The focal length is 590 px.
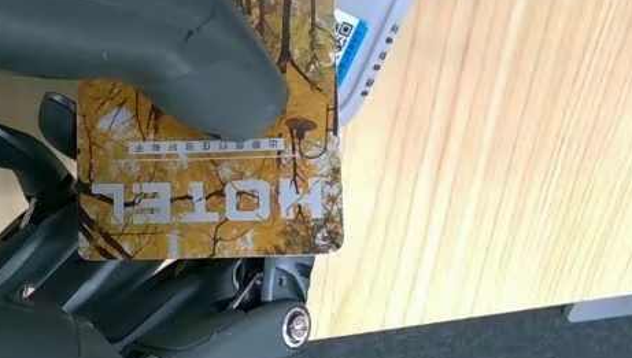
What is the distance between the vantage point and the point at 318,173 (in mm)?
126

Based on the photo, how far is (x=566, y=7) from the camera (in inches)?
8.15

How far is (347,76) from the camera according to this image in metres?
0.158

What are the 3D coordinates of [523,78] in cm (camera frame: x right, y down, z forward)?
(7.2, -3.5, 21.3)

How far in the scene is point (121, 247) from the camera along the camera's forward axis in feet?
0.393

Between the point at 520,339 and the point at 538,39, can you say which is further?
the point at 520,339

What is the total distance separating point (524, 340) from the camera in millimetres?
1562

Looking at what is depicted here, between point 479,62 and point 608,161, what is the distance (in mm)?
82

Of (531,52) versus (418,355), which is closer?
(531,52)

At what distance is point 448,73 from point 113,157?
123 millimetres

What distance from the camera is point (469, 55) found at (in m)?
0.202

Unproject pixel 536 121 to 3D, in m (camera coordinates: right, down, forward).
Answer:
(0.080, -0.021, 0.224)

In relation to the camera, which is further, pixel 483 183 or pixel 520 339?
pixel 520 339

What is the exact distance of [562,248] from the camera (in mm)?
260

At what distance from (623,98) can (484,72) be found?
65 mm

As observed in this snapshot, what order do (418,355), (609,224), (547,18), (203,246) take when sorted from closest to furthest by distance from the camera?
(203,246), (547,18), (609,224), (418,355)

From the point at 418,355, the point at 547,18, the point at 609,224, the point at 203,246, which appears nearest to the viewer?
the point at 203,246

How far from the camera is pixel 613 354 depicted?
5.691 ft

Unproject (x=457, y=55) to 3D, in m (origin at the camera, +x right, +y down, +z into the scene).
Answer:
(0.046, -0.041, 0.200)

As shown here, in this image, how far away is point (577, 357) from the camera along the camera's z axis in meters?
1.677

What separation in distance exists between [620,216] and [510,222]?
57 mm

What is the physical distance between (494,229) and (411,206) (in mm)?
42
